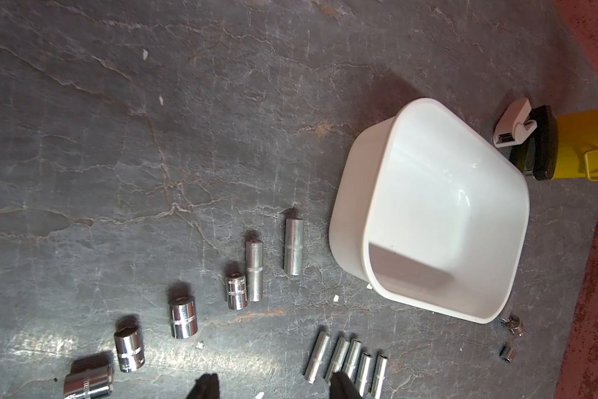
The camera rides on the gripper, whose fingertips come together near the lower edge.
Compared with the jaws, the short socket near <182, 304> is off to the left.
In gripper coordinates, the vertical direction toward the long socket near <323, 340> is down.
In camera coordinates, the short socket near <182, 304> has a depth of 20.4 centimeters.
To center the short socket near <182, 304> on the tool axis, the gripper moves 6.7 centimeters left and 5.0 centimeters down.
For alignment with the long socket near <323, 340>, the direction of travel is right.
